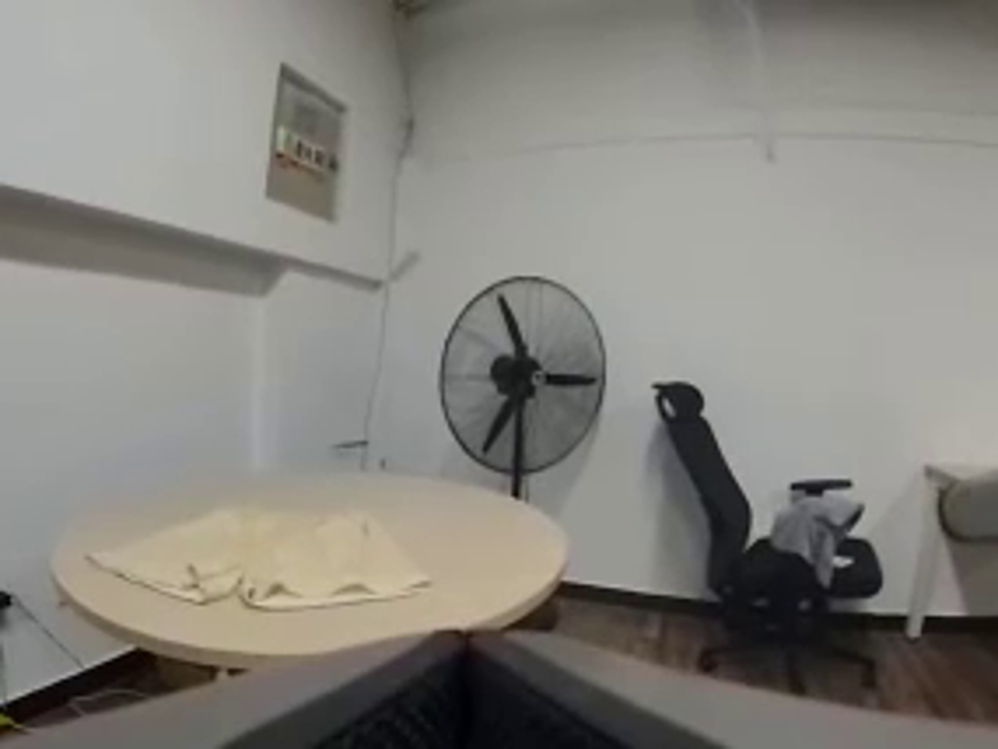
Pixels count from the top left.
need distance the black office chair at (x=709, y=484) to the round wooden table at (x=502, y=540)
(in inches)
roughly 40.6 in
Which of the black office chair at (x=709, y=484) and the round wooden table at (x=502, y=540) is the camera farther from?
the black office chair
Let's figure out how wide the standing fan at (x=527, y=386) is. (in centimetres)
roughly 72.8 cm
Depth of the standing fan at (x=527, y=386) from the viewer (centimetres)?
roughly 195.4 cm
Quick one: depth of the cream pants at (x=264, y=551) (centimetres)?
roughly 80.9 cm
